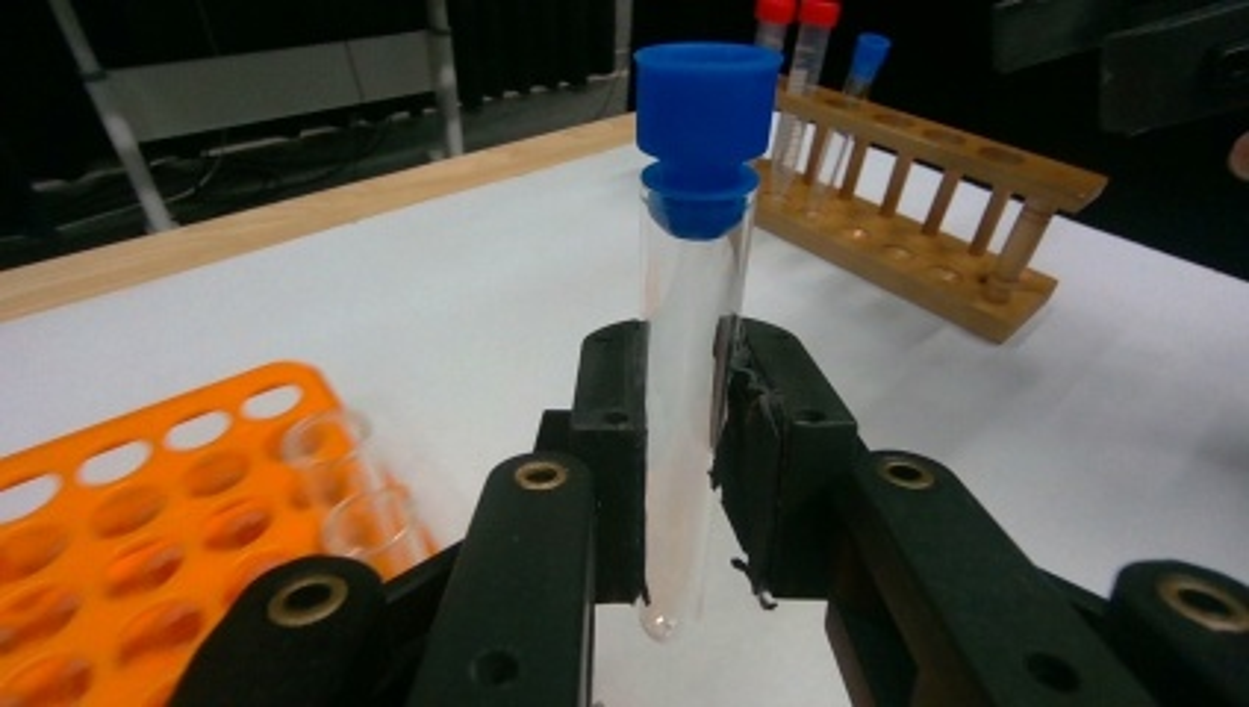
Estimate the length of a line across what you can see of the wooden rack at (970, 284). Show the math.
Actual size ≈ 9.0 cm
Edges: (893, 290), (945, 127)
Size in pixels = sqrt((945 - 893)^2 + (290 - 127)^2) = 171 px
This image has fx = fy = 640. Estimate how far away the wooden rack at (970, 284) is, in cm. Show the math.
Depth = focal length * actual size / size in pixels = 640 * 9.0 / 171 = 33.7 cm
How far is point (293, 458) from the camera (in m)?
0.193
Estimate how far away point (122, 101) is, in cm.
133.1
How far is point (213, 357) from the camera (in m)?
0.298
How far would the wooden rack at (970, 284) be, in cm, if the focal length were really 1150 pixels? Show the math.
Depth = focal length * actual size / size in pixels = 1150 * 9.0 / 171 = 60.5 cm
